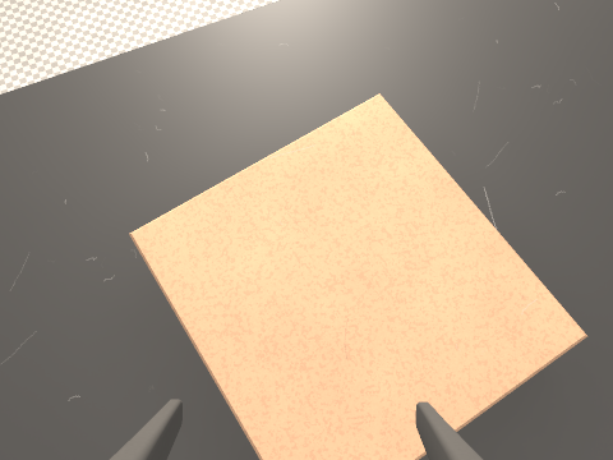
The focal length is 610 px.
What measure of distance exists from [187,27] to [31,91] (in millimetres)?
936

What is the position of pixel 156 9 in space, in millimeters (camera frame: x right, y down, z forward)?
(-290, -425, 1182)

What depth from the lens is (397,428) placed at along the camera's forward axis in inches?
7.37

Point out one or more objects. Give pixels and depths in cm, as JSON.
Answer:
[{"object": "box", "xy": [351, 294], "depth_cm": 20.5}]

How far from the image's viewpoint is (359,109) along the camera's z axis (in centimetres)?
23.5

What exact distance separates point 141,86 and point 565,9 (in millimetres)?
211

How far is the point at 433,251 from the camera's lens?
0.211 metres

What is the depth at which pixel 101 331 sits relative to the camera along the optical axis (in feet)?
0.788

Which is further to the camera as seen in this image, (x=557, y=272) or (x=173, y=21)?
(x=173, y=21)

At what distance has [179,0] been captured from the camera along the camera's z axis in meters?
1.190

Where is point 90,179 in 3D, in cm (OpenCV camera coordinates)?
(-9.5, -2.2, 26.8)

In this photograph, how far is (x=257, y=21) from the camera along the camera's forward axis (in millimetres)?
304

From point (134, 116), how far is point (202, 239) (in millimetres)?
97

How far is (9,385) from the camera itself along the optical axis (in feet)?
0.762

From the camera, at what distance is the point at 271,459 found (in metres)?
0.184

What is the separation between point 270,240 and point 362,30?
0.459 feet
